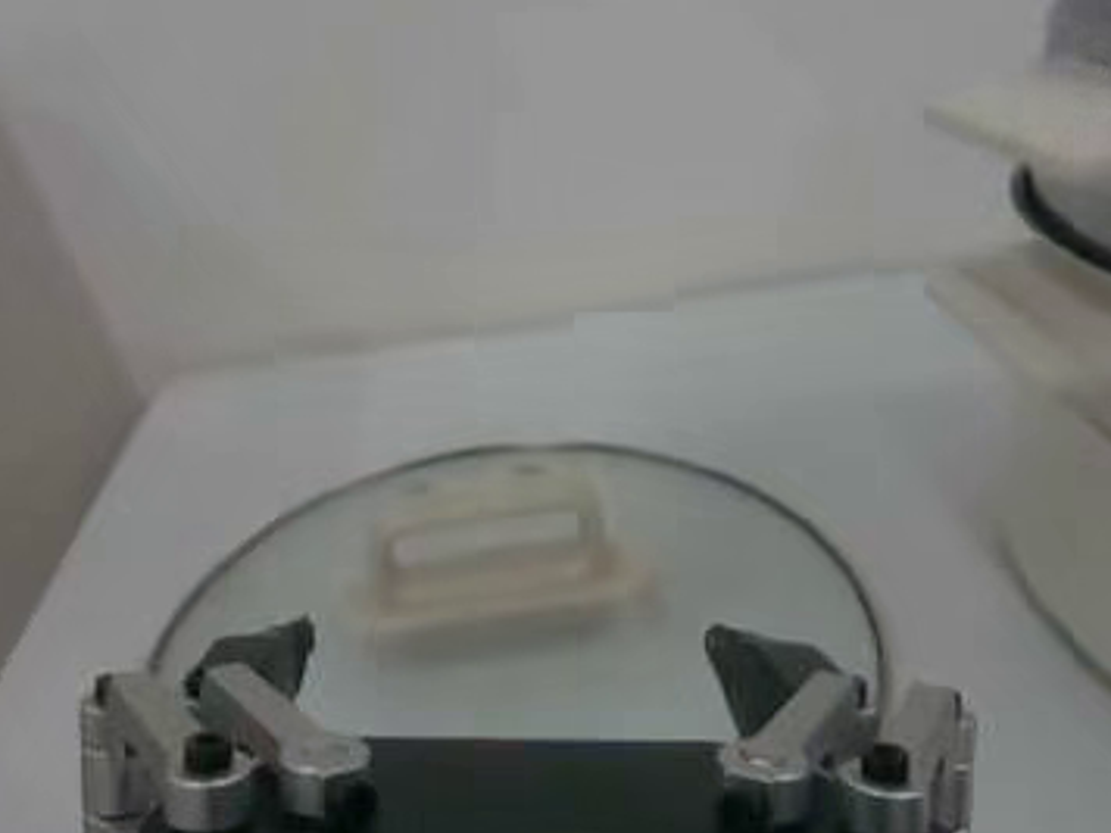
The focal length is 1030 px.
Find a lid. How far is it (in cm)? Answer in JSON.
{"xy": [513, 578], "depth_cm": 38.0}
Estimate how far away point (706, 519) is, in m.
0.449
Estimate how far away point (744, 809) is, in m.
0.149
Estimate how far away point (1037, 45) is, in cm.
59.6
